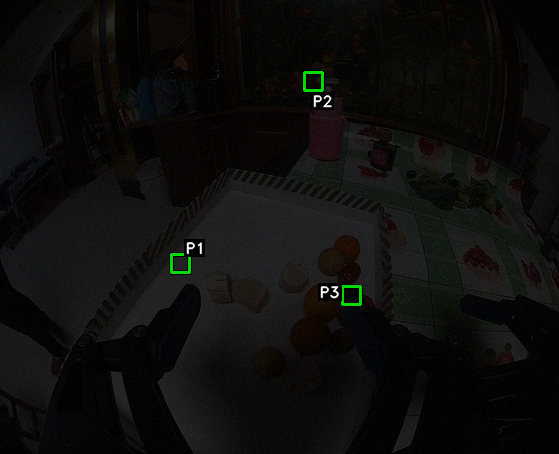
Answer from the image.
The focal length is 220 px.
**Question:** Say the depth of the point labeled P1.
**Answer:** Approx. 216 millimetres.

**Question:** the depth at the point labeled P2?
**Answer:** Approx. 1032 millimetres.

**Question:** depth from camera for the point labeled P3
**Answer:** Approx. 99 millimetres.

